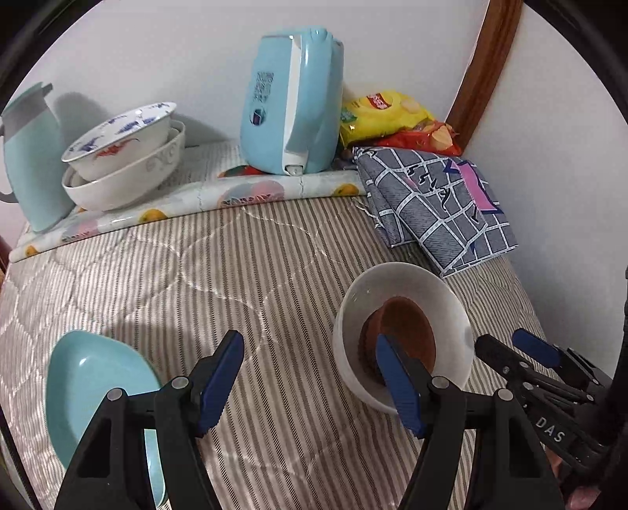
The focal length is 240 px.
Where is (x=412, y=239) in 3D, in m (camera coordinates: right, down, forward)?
(0.127, -0.042, 0.280)

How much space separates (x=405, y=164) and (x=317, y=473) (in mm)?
355

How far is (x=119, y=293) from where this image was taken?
19.4 centimetres

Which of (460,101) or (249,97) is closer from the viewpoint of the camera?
(249,97)

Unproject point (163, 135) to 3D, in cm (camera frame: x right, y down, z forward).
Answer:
(-18.3, -17.2, 22.3)

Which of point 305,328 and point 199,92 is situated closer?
point 305,328

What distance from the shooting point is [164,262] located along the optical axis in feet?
0.733

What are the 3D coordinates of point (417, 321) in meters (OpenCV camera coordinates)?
(0.088, 0.040, 0.183)

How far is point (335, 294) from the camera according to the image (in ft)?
0.773

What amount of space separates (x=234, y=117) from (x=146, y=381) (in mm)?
411

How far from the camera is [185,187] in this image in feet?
0.867

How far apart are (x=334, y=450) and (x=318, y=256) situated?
7.53 inches

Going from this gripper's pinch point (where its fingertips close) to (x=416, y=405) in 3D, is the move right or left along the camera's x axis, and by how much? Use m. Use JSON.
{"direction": "right", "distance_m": 0.035}

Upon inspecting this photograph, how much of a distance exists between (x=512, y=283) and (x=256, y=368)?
0.405 m

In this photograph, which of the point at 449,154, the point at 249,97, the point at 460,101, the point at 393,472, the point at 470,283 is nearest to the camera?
the point at 393,472

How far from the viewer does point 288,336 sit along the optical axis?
0.205m

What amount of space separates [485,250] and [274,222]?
320 millimetres

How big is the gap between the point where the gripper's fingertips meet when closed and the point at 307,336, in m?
0.080

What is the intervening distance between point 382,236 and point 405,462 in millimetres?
253

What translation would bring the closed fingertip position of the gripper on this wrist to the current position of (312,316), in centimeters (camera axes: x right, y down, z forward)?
(0.2, 0.5, 8.9)

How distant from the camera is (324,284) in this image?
241 mm

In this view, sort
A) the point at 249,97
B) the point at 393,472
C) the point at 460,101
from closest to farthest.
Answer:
the point at 393,472 → the point at 249,97 → the point at 460,101

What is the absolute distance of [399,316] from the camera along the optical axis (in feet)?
0.599

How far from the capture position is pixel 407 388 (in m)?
0.074

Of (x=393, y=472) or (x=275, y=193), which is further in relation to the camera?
(x=275, y=193)

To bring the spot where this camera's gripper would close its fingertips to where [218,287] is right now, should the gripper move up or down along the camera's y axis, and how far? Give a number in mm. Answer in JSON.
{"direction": "up", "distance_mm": 21}

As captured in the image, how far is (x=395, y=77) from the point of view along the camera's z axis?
1.120 ft
